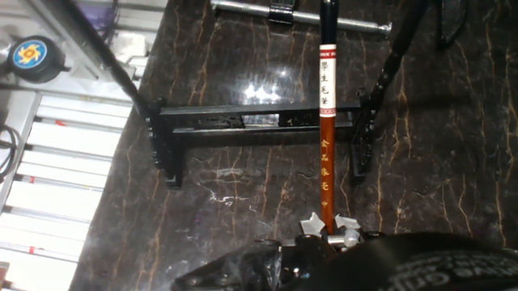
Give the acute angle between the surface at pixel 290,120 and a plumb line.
2 degrees.
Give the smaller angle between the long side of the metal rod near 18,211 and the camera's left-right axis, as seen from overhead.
10 degrees.
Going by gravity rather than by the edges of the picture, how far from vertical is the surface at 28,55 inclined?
86 degrees.
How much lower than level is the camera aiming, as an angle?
67 degrees.
